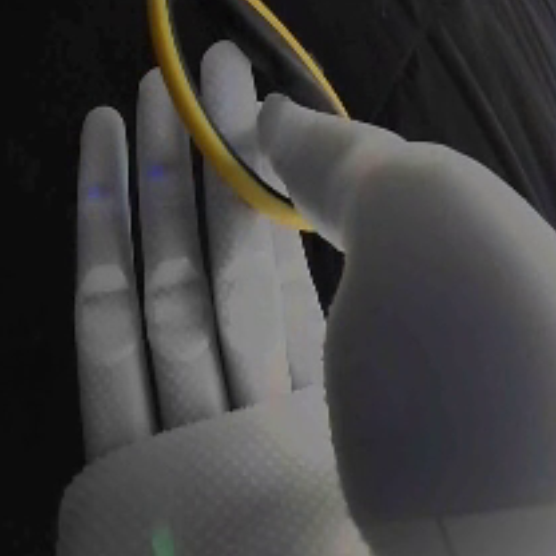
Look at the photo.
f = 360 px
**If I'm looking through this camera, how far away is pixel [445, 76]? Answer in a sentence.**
The z-distance from the camera to pixel [445, 76] is 0.672 metres.

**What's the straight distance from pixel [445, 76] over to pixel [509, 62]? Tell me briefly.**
Straight-line distance, pixel [445, 76] to pixel [509, 62]: 0.425 metres.

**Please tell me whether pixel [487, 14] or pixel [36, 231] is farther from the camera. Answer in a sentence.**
Out of pixel [487, 14] and pixel [36, 231], the one further from the camera is pixel [487, 14].

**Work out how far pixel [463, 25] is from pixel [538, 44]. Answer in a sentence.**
Pixel [463, 25] and pixel [538, 44] are 0.654 metres apart.

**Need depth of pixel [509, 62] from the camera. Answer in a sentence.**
Measured from the camera, pixel [509, 62] is 0.859 metres away.

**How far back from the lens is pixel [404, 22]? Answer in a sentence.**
The distance from the camera to pixel [404, 22] is 0.625 metres.

